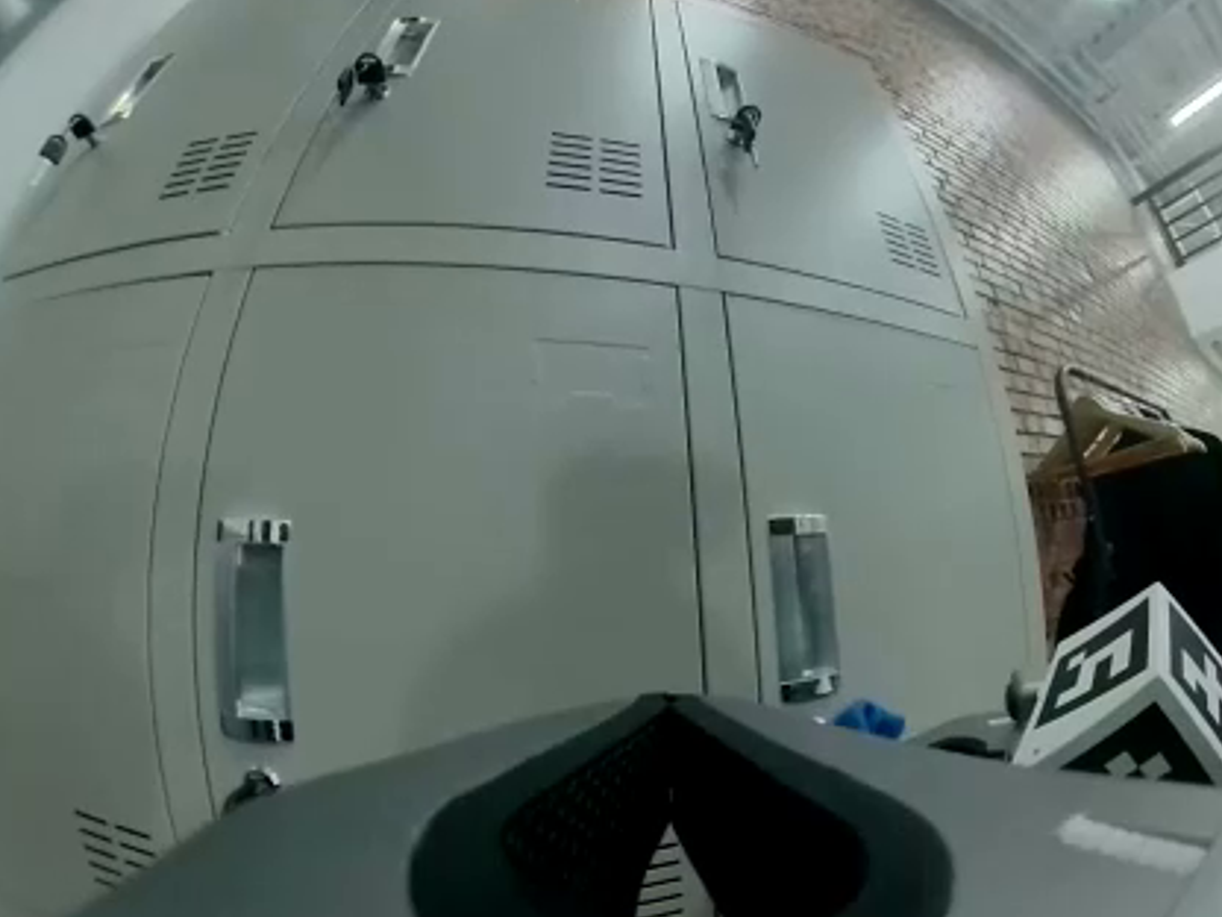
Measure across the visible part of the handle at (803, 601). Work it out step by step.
Physical size ~ 10.9 cm
Edge pixels: (797, 514), (811, 699)
Size in pixels = sqrt((811 - 797)**2 + (699 - 514)**2) = 186 px
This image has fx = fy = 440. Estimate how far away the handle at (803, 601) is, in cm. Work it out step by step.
Depth = focal length * physical size / size in pixels = 440 * 10.9 / 186 = 25.8 cm
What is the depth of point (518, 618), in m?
0.202
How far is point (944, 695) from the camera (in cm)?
26.3
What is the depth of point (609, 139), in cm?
28.6
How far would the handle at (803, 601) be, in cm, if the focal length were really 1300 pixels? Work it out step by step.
Depth = focal length * physical size / size in pixels = 1300 * 10.9 / 186 = 76.2 cm
